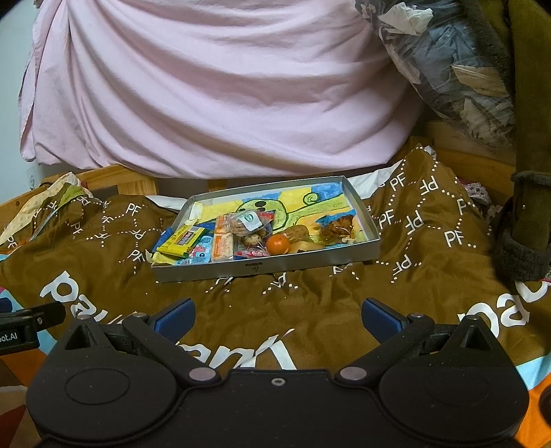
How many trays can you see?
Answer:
One
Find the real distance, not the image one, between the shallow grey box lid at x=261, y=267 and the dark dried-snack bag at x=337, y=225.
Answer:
Taking depth into account, the shallow grey box lid at x=261, y=267 and the dark dried-snack bag at x=337, y=225 are 5.3 inches apart.
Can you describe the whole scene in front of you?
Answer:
A shallow grey-rimmed tray with a colourful cartoon-like base sits on a brown cloth with white lettering, holding packets, a small orange fruit and some brown food-like items. Behind it hangs a large pale pink cloth, with a bulging clear plastic bag at the upper right. Black gripper parts with blue pads are visible in the foreground.
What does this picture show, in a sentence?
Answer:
It shows a tray of assorted packets and food-like items on a brown cloth with white lettering, seen past a black gripper with blue pads.
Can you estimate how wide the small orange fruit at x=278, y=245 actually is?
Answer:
The small orange fruit at x=278, y=245 is roughly 1.4 inches across.
